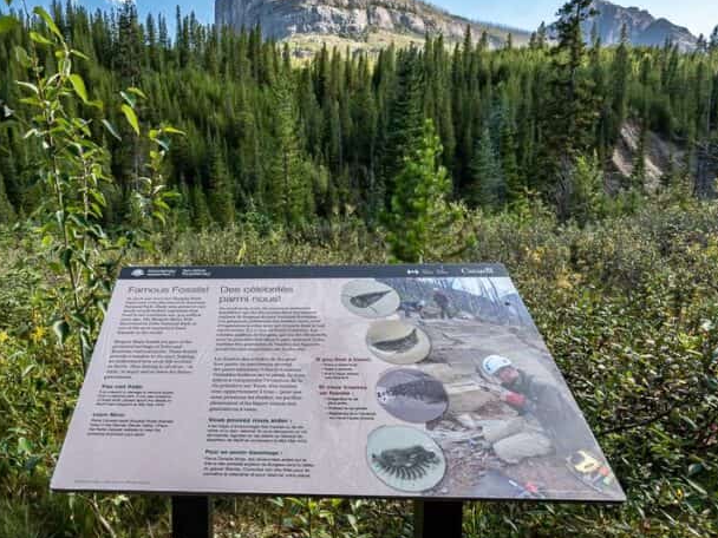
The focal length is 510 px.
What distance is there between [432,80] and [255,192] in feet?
82.2

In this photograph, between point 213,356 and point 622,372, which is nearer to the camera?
point 213,356

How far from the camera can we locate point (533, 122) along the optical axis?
179 ft

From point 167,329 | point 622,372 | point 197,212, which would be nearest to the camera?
point 167,329

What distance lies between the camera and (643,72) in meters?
66.6

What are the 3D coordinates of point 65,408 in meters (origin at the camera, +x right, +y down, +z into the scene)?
(-1.76, 0.84, 2.91)

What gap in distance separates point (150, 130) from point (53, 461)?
1786 mm

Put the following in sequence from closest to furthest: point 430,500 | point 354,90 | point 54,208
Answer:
1. point 430,500
2. point 54,208
3. point 354,90

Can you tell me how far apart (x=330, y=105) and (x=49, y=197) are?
205 feet

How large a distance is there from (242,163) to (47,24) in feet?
181

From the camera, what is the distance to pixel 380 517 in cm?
246

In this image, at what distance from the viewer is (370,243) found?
484 inches

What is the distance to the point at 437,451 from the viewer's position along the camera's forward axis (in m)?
1.52

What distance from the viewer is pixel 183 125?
53.7 meters

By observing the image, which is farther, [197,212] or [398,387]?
[197,212]

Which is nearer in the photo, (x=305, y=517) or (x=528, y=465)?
(x=528, y=465)

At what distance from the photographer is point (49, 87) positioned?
2000mm

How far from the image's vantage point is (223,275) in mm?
2003

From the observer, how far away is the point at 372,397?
1.65 metres

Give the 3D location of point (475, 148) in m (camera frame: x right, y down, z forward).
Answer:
(11.39, -12.16, 52.98)

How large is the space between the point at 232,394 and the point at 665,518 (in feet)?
6.39

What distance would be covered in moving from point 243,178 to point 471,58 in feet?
113

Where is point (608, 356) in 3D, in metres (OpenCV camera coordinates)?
(1.23, 0.44, 2.70)
